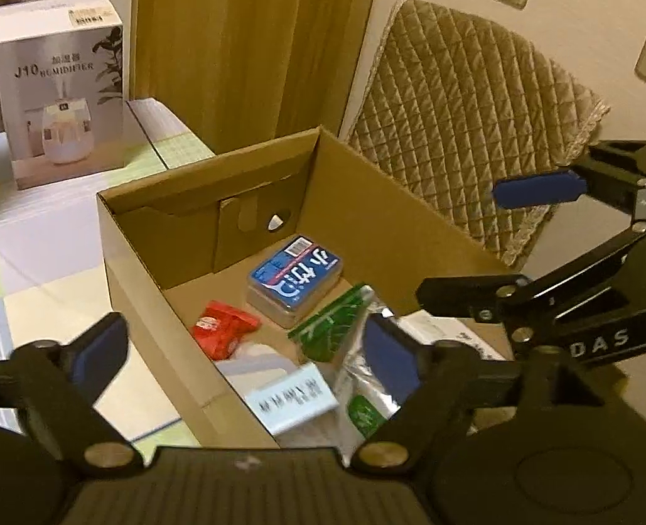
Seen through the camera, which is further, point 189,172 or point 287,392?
point 189,172

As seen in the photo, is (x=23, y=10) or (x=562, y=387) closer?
(x=562, y=387)

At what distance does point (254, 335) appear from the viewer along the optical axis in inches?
15.63

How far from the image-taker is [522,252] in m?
0.732

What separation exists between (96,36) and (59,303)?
25.9 cm

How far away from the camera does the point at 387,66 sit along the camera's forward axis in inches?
31.57

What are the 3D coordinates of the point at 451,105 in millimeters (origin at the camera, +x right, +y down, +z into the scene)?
(224, -259, 747)

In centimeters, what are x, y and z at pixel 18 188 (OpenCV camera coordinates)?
(-33.5, -7.6, 43.6)

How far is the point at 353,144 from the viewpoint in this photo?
0.913 m

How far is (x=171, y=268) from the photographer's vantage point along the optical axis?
38.7cm

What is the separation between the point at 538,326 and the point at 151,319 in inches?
8.71

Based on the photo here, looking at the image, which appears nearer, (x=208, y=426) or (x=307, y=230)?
(x=208, y=426)

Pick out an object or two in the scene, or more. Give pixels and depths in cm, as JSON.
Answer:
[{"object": "white humidifier box", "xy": [64, 90], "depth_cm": 39.3}]

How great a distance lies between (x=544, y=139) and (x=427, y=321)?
1.507 feet

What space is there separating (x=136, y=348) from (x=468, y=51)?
66.5 cm

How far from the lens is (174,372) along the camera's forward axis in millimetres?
286

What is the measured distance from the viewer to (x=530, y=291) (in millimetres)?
160

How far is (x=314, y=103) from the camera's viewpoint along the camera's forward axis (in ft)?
3.020
